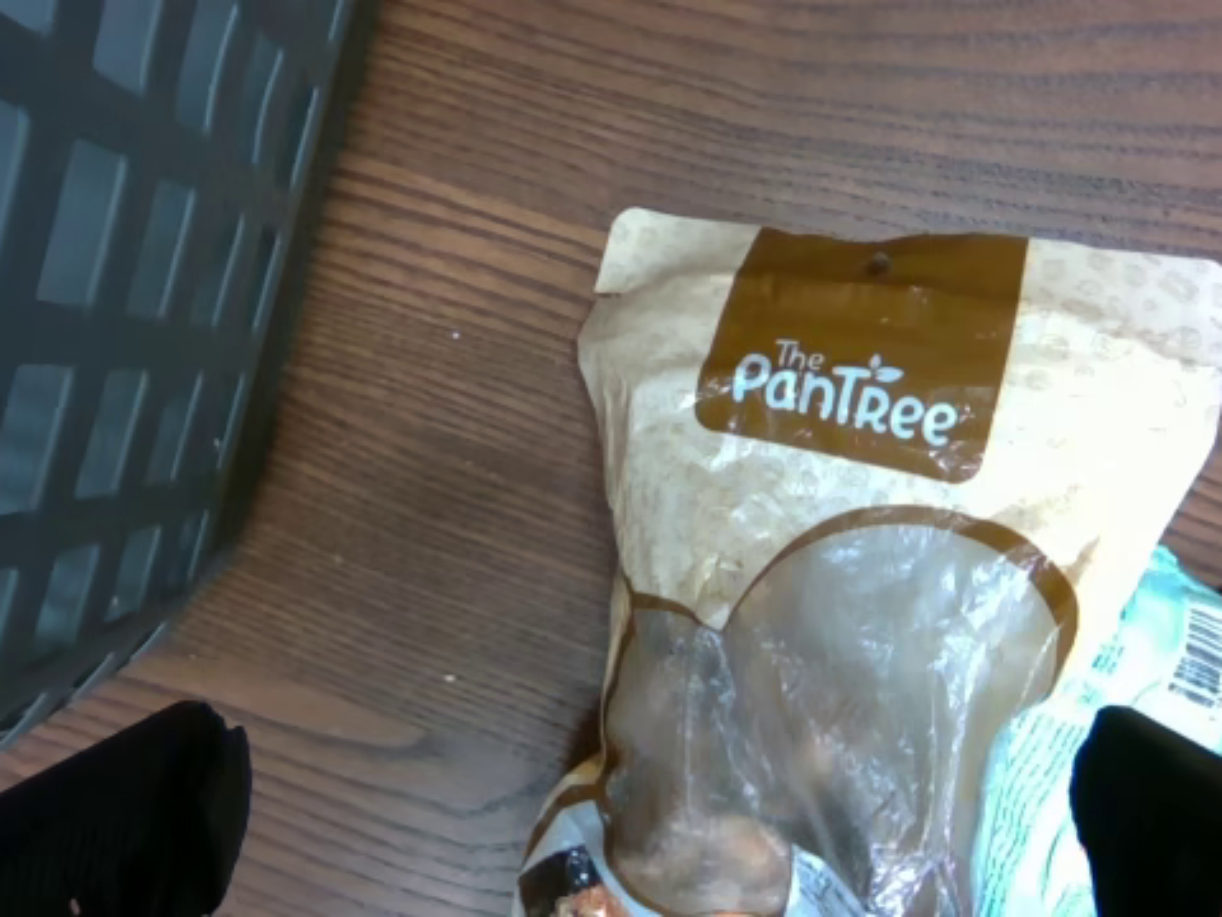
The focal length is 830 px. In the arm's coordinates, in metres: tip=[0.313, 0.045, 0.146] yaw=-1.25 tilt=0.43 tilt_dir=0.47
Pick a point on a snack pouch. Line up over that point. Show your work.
Snack pouch: at (910, 411)
Where the gripper would land: (657, 584)
Error right in the image ≈ 0.059 m
Error up in the image ≈ 0.044 m
Image right, in the arm's axes = (cos(yaw), sin(yaw)) = (cos(-1.25), sin(-1.25)) = (0.315, -0.949)
Image up, in the arm's axes = (-sin(yaw), cos(yaw)) = (0.949, 0.315)
Move = error right × image right + error up × image up = 0.059 × (0.315, -0.949) + 0.044 × (0.949, 0.315) = (0.060, -0.042) m
Target = tip + move = (0.313, 0.045) + (0.060, -0.042) = (0.373, 0.003) m
Length of the move = √(0.060² + (-0.042)²) = 0.073 m
Lined up before moving (within 0.02 m)? 0.073 ≥ 0.02, so no
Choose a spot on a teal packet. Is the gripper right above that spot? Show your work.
Teal packet: at (1185, 661)
Where the gripper would land: (657, 584)
Error right in the image ≈ 0.139 m
Error up in the image ≈ -0.021 m
Image right, in the arm's axes = (cos(yaw), sin(yaw)) = (cos(-1.25), sin(-1.25)) = (0.315, -0.949)
Image up, in the arm's axes = (-sin(yaw), cos(yaw)) = (0.949, 0.315)
Move = error right × image right + error up × image up = 0.139 × (0.315, -0.949) + (-0.021) × (0.949, 0.315) = (0.024, -0.139) m
Target = tip + move = (0.313, 0.045) + (0.024, -0.139) = (0.337, -0.094) m
Length of the move = √(0.024² + (-0.139)²) = 0.141 m
Lined up (within 0.02 m)? 0.141 ≥ 0.02, so no
